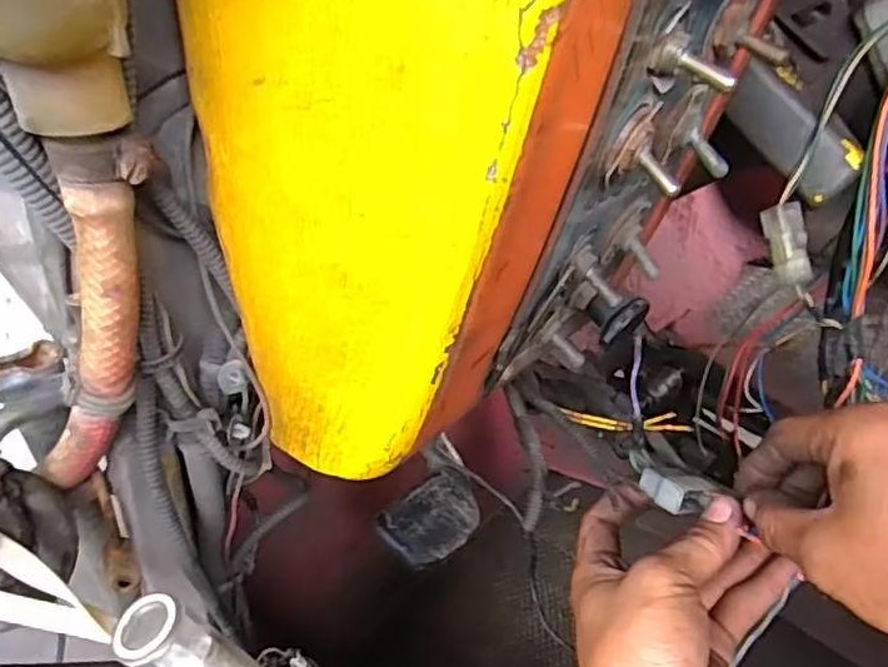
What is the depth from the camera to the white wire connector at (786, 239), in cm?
31.0
